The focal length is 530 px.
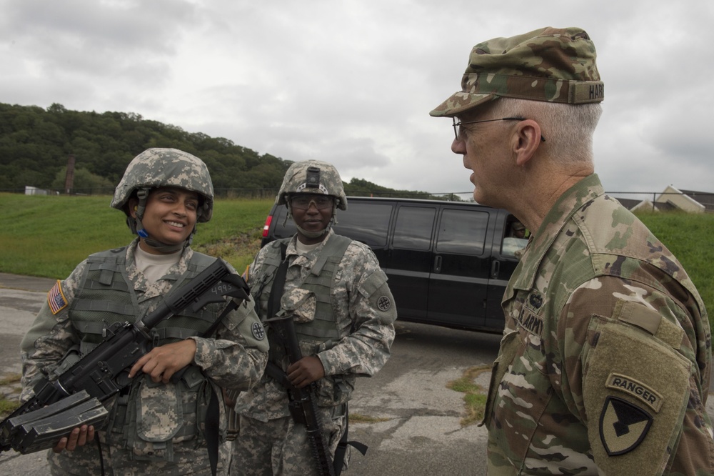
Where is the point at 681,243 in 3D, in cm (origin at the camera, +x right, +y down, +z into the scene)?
(763, 13, 1254)

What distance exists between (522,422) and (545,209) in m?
0.57

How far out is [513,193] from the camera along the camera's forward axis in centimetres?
153

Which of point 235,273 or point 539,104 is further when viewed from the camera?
point 235,273

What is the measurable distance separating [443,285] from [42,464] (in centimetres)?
468

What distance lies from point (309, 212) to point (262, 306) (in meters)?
0.63

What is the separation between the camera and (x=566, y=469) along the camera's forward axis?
4.09 feet

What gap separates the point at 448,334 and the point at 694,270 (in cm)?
629

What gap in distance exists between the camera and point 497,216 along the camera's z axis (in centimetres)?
681

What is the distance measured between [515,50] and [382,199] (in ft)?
19.8

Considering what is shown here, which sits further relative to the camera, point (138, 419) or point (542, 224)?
point (138, 419)

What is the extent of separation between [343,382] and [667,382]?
2.11 m

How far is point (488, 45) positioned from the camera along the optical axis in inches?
60.6

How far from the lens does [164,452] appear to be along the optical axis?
2.13 metres

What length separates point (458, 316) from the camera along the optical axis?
6.81 meters

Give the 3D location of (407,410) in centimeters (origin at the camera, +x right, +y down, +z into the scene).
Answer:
(46, 157, 486)

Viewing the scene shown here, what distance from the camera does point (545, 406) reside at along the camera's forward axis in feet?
4.09

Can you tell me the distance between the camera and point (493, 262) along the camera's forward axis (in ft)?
21.9

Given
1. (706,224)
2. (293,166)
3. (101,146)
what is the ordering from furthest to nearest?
(101,146) → (706,224) → (293,166)

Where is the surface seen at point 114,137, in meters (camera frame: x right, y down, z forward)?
(-28.08, -11.62, 61.75)

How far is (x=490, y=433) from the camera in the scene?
1.47 meters

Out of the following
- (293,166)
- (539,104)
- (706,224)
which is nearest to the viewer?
(539,104)

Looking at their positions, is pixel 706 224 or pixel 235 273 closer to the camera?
pixel 235 273
